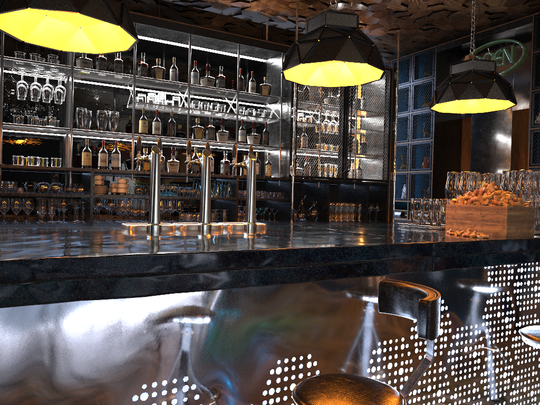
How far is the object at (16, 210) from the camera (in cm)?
417.9
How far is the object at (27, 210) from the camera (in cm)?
422.8
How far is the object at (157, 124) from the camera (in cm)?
490.3
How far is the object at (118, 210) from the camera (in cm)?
474.6
